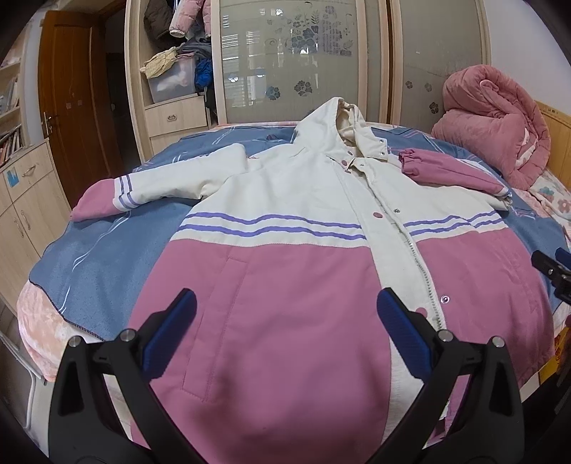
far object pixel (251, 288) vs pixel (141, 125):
pixel (141, 125)
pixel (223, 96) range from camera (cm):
98.7
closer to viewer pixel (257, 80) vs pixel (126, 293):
pixel (126, 293)
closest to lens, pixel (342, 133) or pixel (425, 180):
pixel (425, 180)
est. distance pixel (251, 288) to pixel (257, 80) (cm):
113.1
